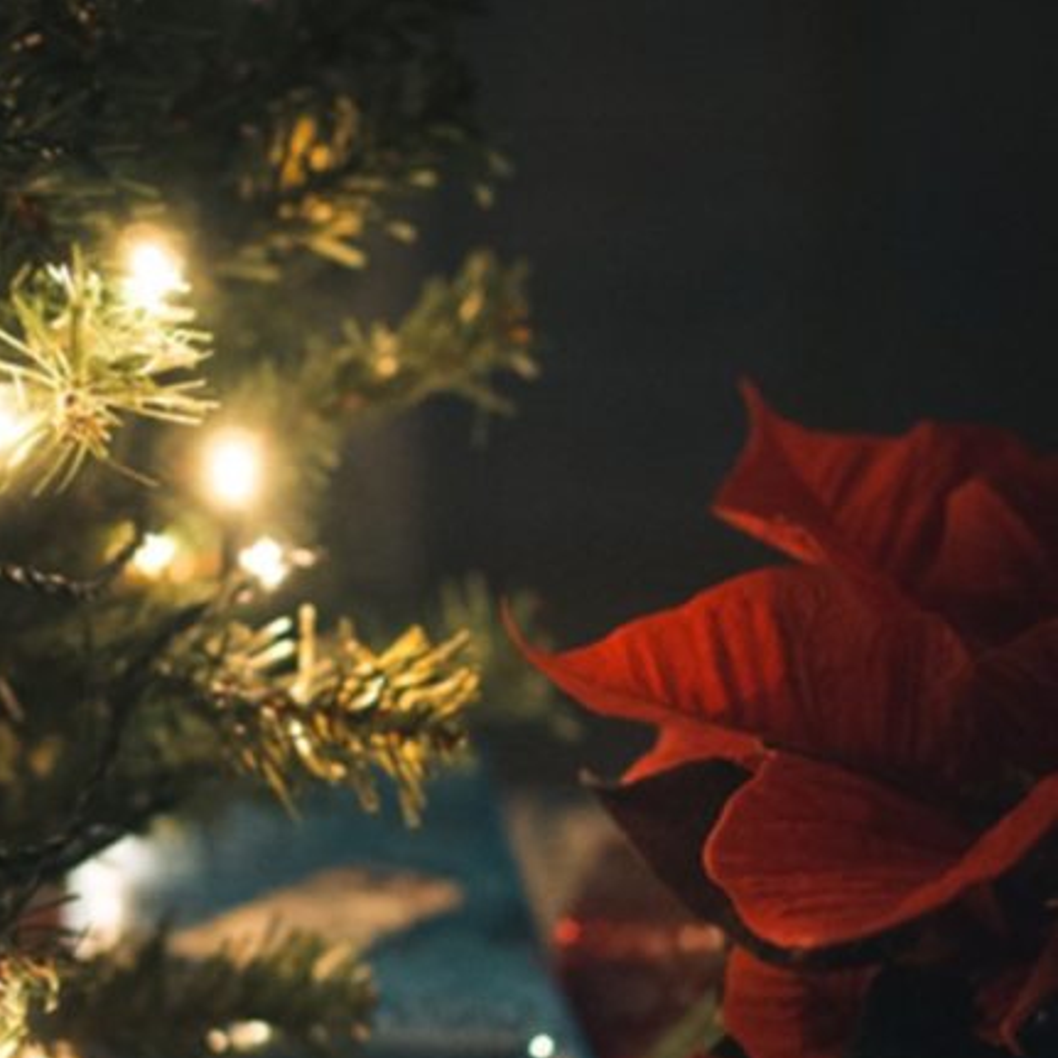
Measured point to point, the red petal located at (784, 676) and the surface at (369, 3) are 184 mm apart.
The red petal located at (784, 676) has a depth from the camera of 728 mm.
In this photo, of the surface at (747, 725) and the wrapped present located at (428, 1034), the more distant one is the wrapped present located at (428, 1034).
